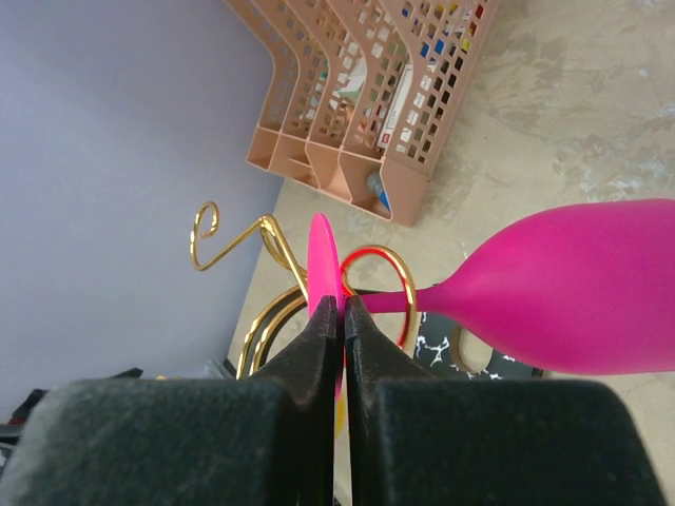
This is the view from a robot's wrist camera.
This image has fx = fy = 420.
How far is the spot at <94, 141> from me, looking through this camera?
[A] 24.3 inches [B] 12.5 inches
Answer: [A]
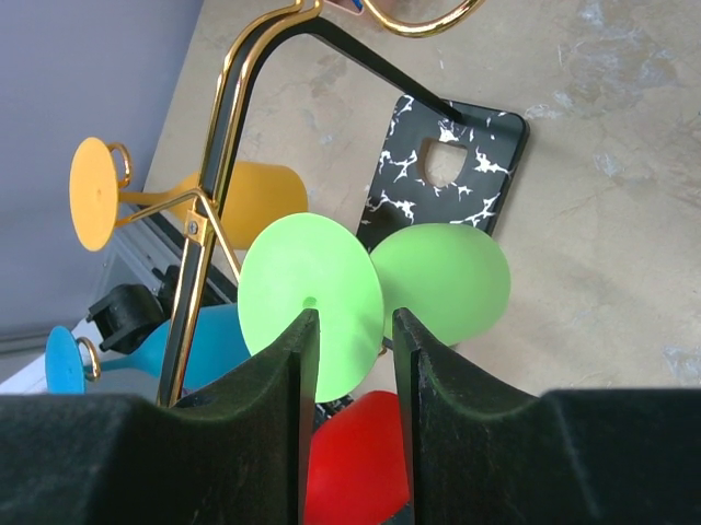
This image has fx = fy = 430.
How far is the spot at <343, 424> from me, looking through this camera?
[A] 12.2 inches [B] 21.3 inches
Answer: [A]
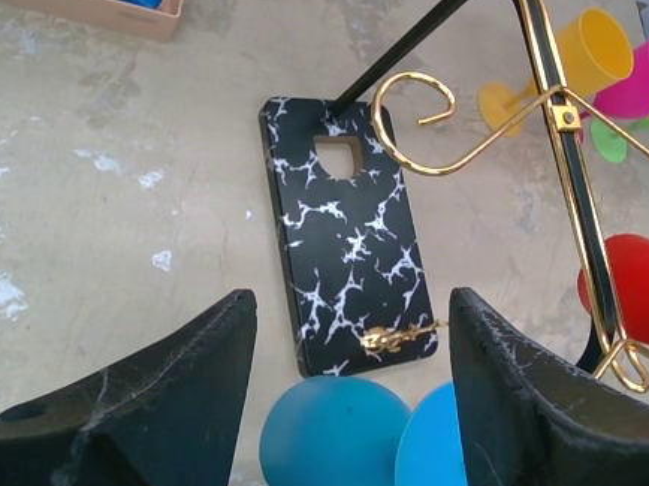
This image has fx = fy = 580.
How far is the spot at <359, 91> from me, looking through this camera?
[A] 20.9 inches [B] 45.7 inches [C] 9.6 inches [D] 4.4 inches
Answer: [A]
